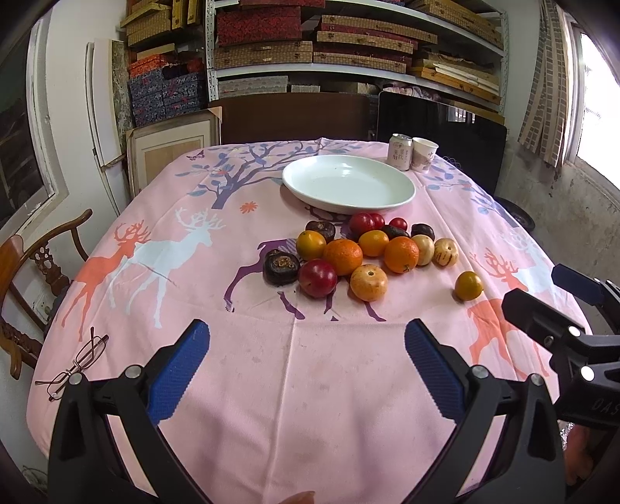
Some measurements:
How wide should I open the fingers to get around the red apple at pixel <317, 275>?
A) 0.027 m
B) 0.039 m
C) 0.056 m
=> B
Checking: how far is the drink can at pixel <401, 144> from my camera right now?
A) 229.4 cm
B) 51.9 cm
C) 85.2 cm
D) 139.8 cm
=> B
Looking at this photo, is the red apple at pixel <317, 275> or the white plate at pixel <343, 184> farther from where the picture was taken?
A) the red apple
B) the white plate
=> B
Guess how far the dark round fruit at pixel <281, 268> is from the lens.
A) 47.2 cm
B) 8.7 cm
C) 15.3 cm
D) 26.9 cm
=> D
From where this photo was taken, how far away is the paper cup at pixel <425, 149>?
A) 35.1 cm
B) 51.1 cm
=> B
